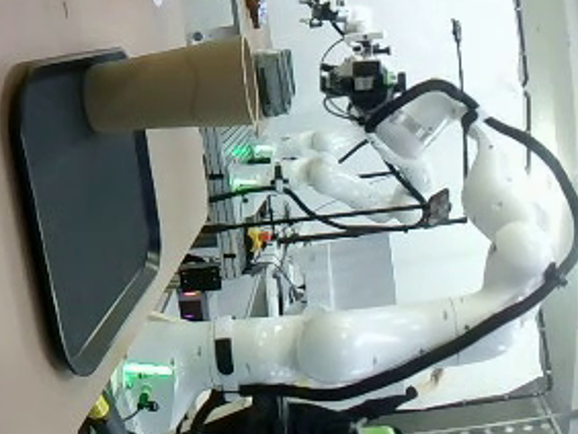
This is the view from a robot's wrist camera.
[request] Which sits closer to the camera, the spot at (470,420) or the spot at (216,283), in this frame?
[reply] spot at (216,283)
[request] Distance of the spot at (466,68) from the lens in feet? Just the number.
[reply] 12
[request] Is it more than 20 feet from the camera to the spot at (484,101)? True or false?
[reply] False
[request] What depth would a depth sensor at the camera report for the spot at (214,387) in feet? Just the number.
[reply] 4
[request] Compute the depth of the spot at (433,248) in camera coordinates. In feet, please. Just the number.
[reply] 13
[request] distance camera the spot at (242,353)
In feet, please. Just the number.
[reply] 4
